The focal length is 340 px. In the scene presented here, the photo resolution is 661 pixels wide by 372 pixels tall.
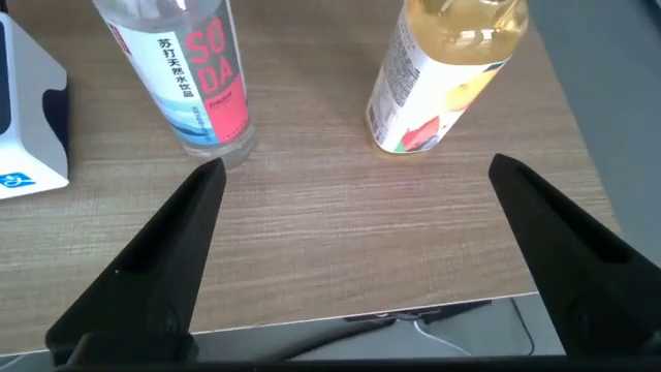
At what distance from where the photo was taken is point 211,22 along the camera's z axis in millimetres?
144

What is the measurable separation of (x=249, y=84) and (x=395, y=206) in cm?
16.3

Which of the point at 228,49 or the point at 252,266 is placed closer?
the point at 228,49

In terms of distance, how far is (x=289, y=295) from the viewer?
230 mm

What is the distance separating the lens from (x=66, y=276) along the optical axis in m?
0.216

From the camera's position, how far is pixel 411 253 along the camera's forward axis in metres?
0.252

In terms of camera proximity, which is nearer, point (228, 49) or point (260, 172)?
point (228, 49)

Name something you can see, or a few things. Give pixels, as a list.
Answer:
- clear water bottle [191,76]
- white barcode scanner [25,130]

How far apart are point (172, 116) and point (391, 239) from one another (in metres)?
0.171

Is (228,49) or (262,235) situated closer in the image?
(228,49)

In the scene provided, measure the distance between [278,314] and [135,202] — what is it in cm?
13.0

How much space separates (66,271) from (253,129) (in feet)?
0.517

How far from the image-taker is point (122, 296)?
0.068 meters

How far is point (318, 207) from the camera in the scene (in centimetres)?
25.7

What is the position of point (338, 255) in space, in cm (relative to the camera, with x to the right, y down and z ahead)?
(0.7, 5.2, 24.5)

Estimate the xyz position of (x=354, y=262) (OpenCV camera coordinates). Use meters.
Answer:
(0.019, 0.057, 0.244)

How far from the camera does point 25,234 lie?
223 mm

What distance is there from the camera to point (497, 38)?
0.160 meters
